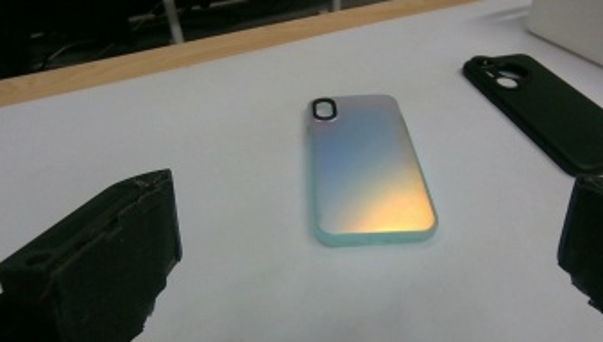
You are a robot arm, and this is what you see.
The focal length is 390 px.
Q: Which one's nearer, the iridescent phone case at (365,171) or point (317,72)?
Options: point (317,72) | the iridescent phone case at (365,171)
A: the iridescent phone case at (365,171)
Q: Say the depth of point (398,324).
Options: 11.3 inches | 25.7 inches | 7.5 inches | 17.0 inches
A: 7.5 inches
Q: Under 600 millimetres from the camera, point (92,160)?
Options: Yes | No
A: Yes
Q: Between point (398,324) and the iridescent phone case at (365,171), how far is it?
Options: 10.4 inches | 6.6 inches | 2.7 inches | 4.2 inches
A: 4.2 inches
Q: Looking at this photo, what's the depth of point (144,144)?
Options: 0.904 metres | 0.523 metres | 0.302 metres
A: 0.302 metres
